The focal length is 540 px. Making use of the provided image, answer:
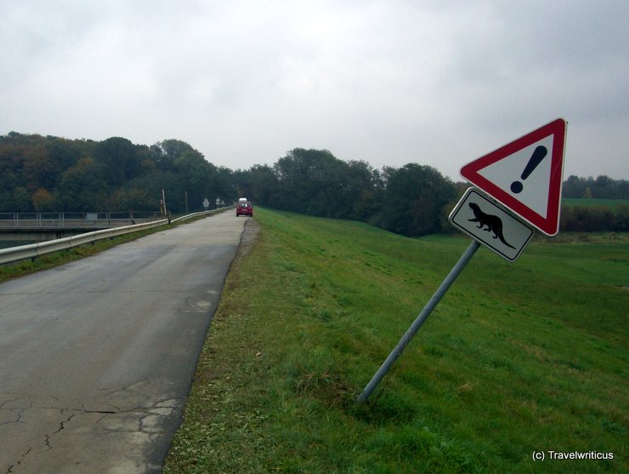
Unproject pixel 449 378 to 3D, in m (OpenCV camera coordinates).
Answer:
(1.87, 1.96, 7.49)

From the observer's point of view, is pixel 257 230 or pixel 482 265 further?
pixel 482 265

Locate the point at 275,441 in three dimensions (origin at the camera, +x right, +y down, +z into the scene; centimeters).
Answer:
(-31, 165, 435)

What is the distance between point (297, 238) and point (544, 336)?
15.1 m

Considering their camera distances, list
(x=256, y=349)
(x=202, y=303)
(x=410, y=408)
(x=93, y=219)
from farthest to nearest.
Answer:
(x=93, y=219) > (x=202, y=303) > (x=256, y=349) > (x=410, y=408)

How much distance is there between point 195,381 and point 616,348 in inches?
691

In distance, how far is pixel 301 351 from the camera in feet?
21.4

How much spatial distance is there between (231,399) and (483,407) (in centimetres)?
322

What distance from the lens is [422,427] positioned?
5.01 meters

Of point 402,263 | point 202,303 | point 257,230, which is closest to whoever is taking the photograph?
point 202,303

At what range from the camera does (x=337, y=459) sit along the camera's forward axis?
4.14m

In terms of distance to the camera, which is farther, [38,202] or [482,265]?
[38,202]

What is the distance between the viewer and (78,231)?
121ft

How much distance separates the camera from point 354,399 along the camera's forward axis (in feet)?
17.2

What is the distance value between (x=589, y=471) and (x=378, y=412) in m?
2.35

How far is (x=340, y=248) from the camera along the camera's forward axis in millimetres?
33562

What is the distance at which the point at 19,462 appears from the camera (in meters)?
3.97

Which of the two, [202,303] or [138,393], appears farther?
[202,303]

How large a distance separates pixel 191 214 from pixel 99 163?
21978mm

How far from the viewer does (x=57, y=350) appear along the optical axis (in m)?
6.96

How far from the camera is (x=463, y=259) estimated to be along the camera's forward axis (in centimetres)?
461

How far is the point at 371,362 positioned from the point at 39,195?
2361 inches

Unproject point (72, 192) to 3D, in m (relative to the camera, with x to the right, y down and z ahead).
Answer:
(-27.02, -4.94, 60.16)
